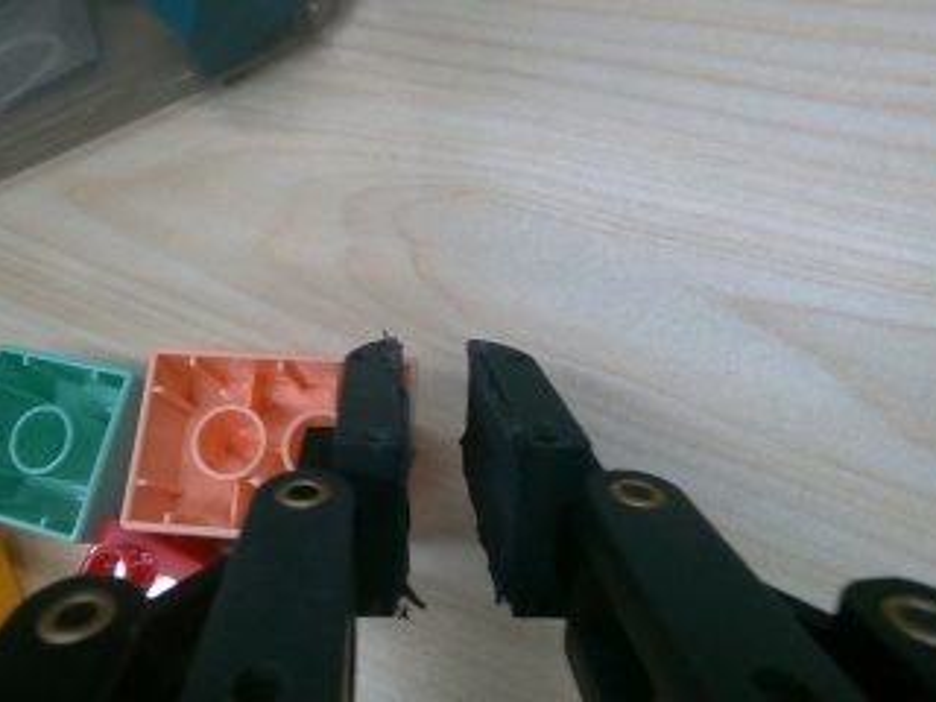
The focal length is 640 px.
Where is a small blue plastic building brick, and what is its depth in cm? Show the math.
Position in the image: (42, 454)
Edge pixels: (20, 528), (66, 358)
Size in pixels = √((66 - 20)² + (528 - 358)²) = 176 px
True size ≈ 3.2 cm
Distance = focal length · true size / size in pixels = 640 · 3.2 / 176 = 11.6 cm
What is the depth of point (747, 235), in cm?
12.8
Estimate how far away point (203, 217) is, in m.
0.153
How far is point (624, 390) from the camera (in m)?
0.123
